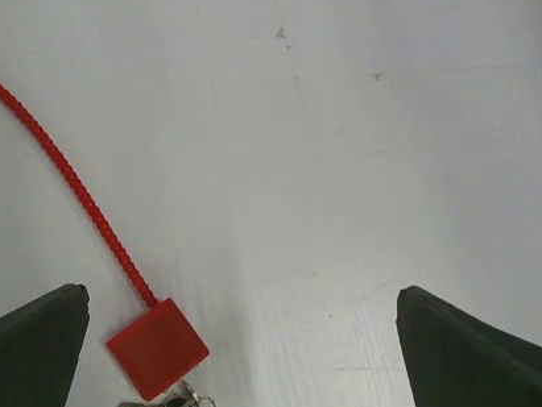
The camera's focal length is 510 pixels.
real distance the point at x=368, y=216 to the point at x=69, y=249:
153 mm
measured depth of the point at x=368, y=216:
278 mm
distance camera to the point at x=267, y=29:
287 mm
